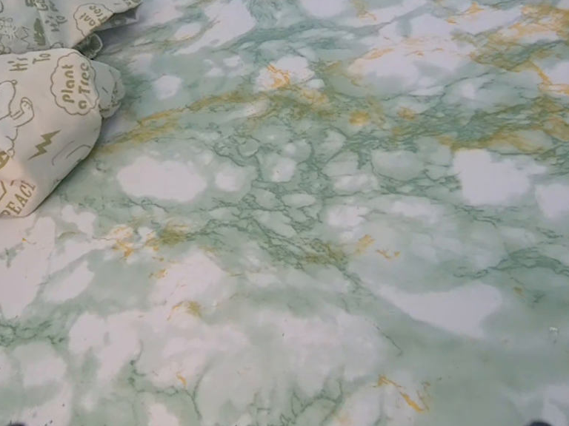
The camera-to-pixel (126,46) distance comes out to 50.8 centimetres.
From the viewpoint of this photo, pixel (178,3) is 52.7 centimetres away.
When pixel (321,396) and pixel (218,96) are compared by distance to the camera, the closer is pixel (321,396).
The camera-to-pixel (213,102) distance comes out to 42.5 centimetres.
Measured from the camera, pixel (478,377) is 26.2 centimetres away.
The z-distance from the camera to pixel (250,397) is 28.7 centimetres.
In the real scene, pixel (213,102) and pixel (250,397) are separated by 23.6 centimetres, point to point.
